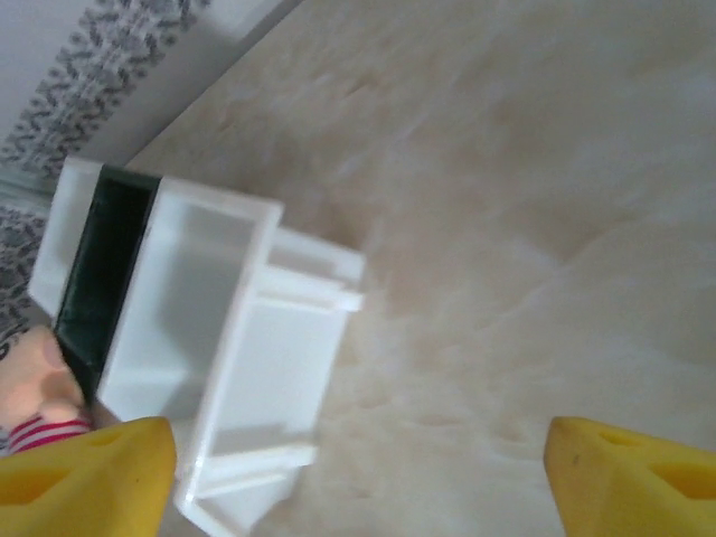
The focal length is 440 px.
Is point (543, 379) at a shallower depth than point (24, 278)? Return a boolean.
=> True
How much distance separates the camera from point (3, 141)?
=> About 520 millimetres
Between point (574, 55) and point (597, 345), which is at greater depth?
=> Point (574, 55)
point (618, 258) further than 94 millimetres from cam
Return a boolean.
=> True
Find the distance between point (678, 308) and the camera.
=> About 149 millimetres
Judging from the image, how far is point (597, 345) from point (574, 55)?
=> About 126 millimetres
